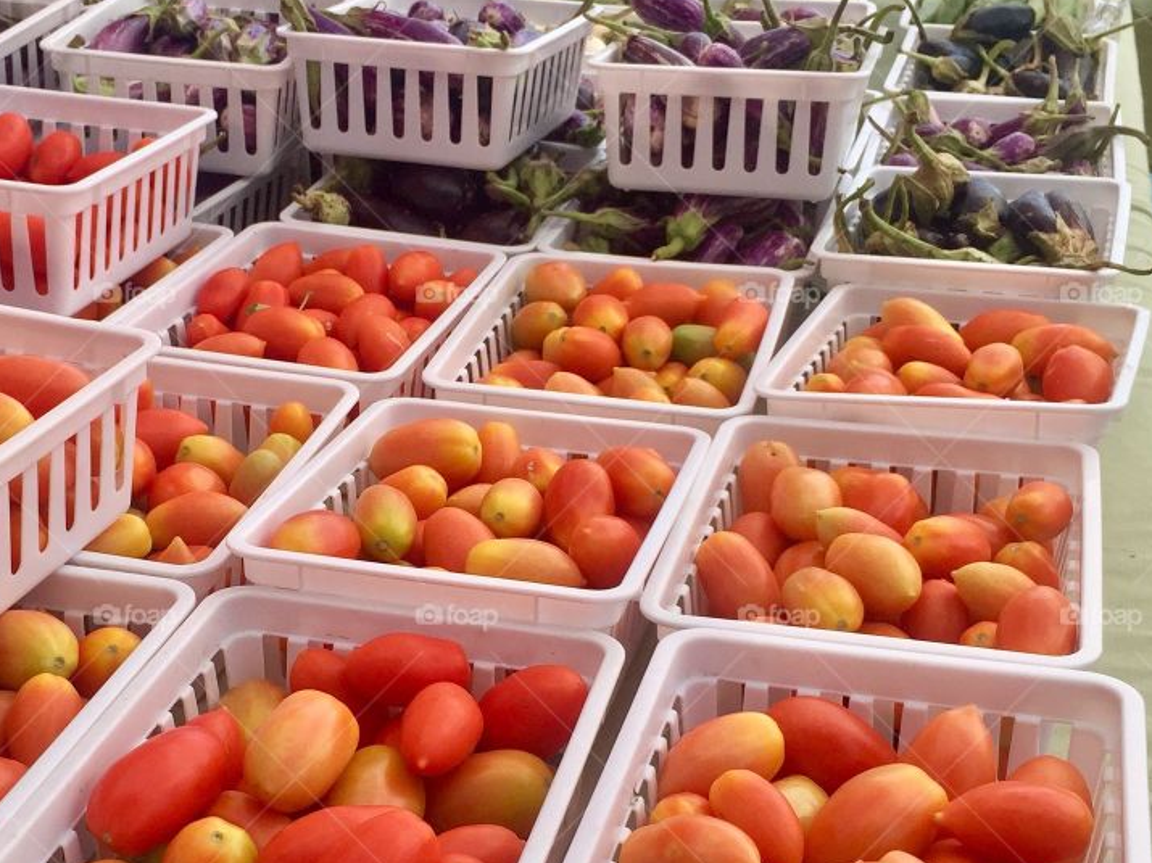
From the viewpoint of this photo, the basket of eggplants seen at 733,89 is 113.4 cm away.
